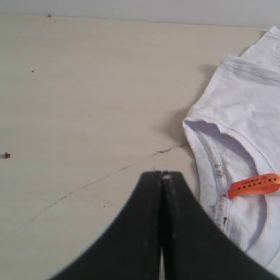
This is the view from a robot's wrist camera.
Relative to the gripper, the little orange tag at pixel (256, 185) is on the right.
Relative to my fingers, the ribbed collar at pixel (198, 154) is on my right.
Projected onto the approach axis, the distance from the fingertips to the ribbed collar at pixel (198, 154) comes to 9.3 in.
Along the camera's viewing axis, the little orange tag at pixel (256, 185) is 12.8 in out.
